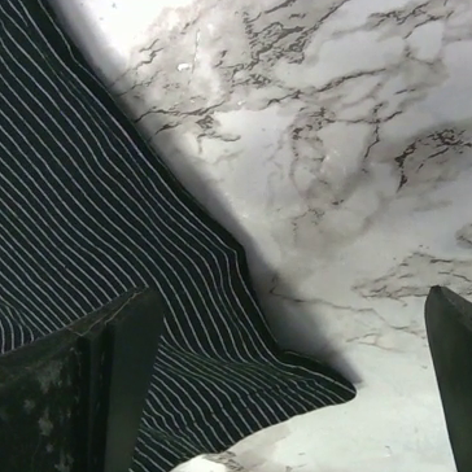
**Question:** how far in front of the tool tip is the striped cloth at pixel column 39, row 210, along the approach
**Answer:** 0.047 m

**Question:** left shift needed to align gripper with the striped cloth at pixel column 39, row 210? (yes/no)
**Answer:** yes

